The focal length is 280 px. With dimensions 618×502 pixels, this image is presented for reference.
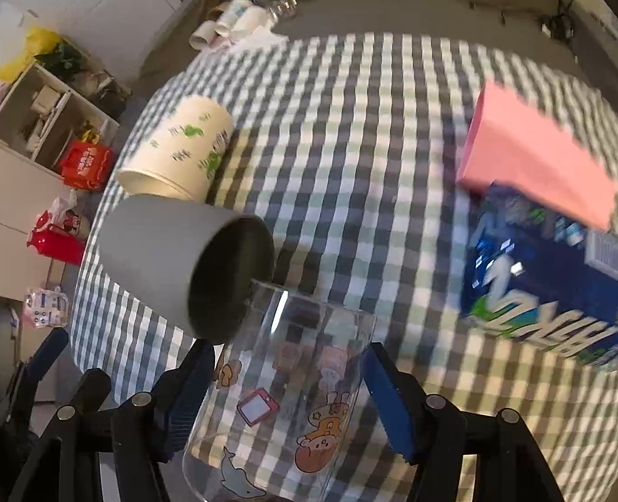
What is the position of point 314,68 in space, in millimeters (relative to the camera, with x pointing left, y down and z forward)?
(-8, -170, 217)

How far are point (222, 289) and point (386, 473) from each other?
150mm

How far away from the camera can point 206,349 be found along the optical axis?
0.326 ft

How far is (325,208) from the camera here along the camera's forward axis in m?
0.174

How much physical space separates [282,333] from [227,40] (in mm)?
924

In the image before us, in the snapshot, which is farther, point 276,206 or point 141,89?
point 141,89

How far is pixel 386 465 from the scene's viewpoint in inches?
4.61

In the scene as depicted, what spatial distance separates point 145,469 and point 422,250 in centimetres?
15.7

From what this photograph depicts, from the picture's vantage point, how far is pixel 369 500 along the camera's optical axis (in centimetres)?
11.0

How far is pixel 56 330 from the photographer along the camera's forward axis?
152 millimetres

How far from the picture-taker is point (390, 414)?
76 mm

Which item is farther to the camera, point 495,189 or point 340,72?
point 340,72

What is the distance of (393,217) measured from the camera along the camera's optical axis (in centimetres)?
16.0

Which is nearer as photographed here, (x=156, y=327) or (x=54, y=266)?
(x=156, y=327)

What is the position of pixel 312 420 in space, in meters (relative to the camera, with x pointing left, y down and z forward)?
(-0.002, 0.061, 0.087)

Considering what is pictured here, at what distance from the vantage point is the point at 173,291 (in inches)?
4.20

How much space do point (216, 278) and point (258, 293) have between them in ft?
0.214

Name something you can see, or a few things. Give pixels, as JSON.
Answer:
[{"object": "blue packet", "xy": [559, 285]}, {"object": "pink box", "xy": [536, 160]}]
